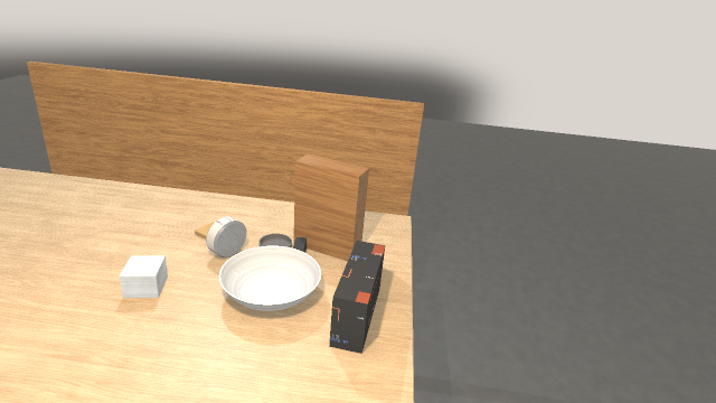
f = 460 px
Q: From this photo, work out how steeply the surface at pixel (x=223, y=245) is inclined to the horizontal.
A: Roughly 90°.
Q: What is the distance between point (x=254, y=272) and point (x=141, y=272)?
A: Roughly 20.8 centimetres.
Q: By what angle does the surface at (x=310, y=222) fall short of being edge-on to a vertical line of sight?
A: Roughly 0°.
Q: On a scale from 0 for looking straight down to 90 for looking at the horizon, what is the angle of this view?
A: Roughly 64°.
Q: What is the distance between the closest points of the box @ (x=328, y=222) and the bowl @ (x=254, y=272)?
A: Roughly 8.2 centimetres.
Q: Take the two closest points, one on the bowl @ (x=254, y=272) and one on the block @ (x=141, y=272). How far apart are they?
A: Roughly 11.1 centimetres.
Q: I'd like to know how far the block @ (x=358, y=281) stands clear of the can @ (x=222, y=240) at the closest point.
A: Roughly 25.7 centimetres.
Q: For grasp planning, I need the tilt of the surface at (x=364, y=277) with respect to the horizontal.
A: Roughly 0°.
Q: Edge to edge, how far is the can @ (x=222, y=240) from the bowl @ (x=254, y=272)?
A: Roughly 5.8 centimetres.
